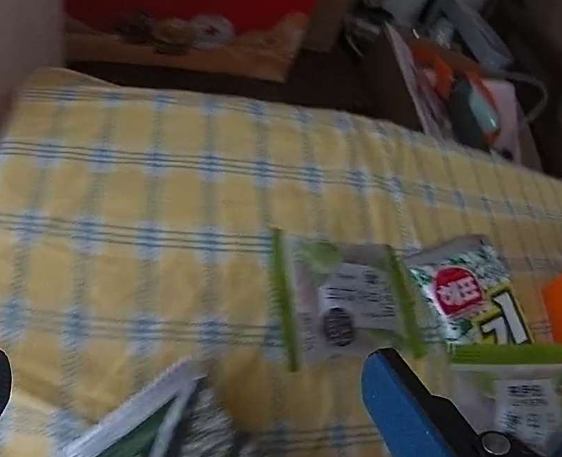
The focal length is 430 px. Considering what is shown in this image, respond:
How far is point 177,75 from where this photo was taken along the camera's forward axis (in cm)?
51.2

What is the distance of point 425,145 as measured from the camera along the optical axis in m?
0.298

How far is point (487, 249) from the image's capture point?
25.6 cm

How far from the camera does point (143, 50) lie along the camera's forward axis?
0.478 m

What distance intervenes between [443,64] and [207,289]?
2.007 ft

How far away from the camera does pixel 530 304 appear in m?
0.262

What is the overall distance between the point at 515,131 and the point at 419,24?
352 mm

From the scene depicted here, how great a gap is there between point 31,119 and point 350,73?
532 mm

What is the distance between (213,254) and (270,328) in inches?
1.75

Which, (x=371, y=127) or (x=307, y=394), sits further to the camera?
(x=371, y=127)

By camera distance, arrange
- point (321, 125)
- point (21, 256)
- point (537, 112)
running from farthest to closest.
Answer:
point (537, 112)
point (321, 125)
point (21, 256)

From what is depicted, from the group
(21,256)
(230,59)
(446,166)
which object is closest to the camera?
(21,256)

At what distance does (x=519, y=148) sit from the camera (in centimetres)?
74.8

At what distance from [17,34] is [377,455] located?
0.346m

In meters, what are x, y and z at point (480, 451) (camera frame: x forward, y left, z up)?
(0.071, -0.042, -0.043)

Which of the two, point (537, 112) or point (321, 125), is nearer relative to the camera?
point (321, 125)

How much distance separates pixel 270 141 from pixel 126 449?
0.180 metres

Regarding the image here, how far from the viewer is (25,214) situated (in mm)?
180

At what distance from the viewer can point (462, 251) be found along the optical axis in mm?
247

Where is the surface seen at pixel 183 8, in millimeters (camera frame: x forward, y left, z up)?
(442, 102, 253)

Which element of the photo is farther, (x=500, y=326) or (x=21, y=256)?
(x=500, y=326)

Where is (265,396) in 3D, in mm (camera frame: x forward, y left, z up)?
(174, 5, -71)

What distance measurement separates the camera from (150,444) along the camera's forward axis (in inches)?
5.37
